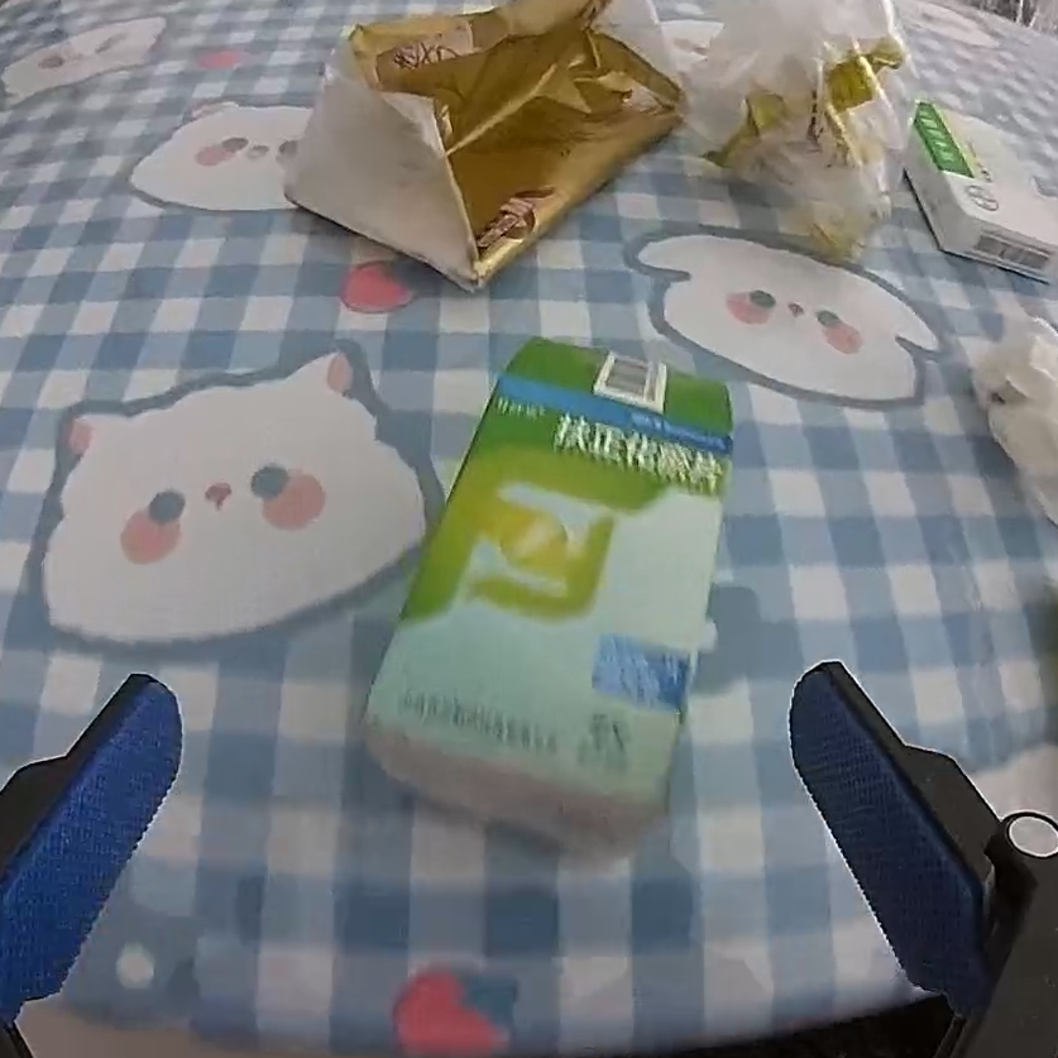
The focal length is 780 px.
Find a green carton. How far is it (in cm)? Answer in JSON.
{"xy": [536, 671], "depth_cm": 11.8}
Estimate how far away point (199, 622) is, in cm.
17.1
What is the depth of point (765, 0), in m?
0.213
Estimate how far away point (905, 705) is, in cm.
16.3
